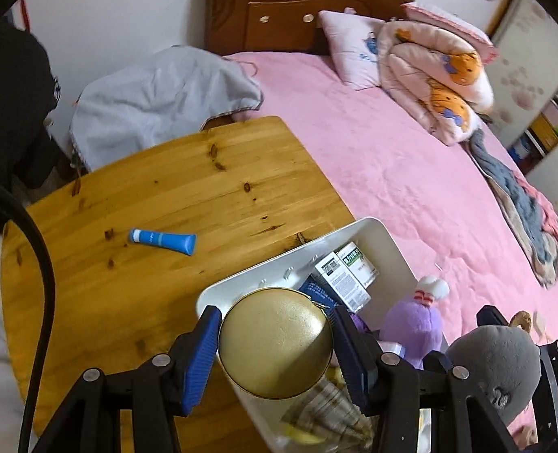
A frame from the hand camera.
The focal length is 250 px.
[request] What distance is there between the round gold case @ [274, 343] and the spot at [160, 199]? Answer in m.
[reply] 0.32
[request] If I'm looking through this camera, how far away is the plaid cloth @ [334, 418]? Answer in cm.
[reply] 18
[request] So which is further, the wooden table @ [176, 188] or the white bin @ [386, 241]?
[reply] wooden table
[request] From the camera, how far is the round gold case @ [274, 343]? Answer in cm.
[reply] 10
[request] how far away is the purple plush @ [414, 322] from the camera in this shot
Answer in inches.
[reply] 8
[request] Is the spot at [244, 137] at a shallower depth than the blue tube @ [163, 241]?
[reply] no
